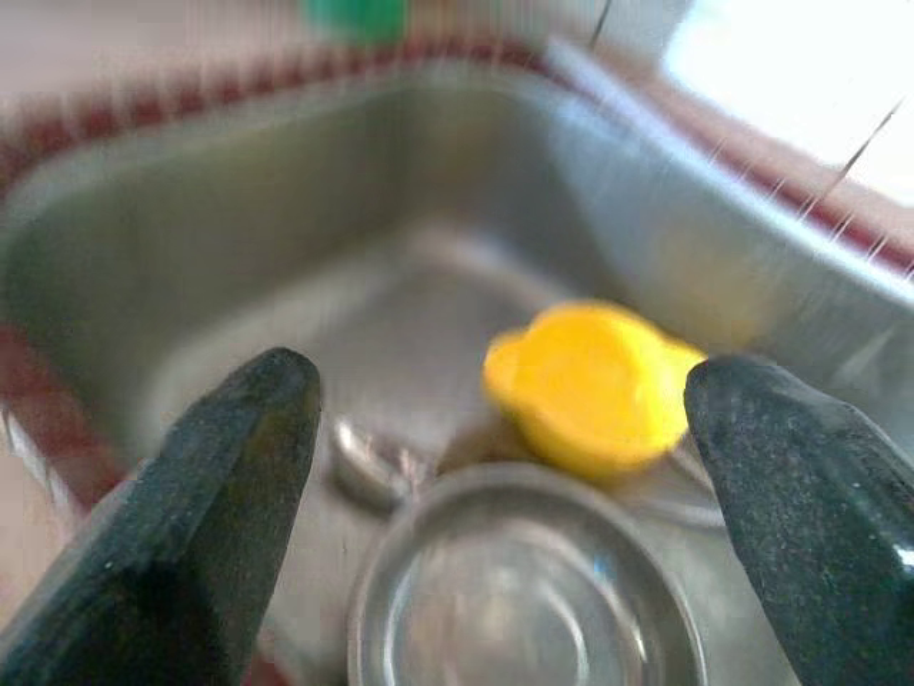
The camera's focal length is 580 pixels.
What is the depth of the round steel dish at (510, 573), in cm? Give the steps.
True span: about 14.6 cm
Edge pixels: (363, 573), (664, 573)
Span in the image = 664 - 363 = 301 px
Depth = focal length * true span / span in the image = 580 * 14.6 / 301 = 28.1 cm
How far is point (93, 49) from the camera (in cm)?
25.2
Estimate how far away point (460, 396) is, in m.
0.362
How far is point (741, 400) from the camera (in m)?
0.083
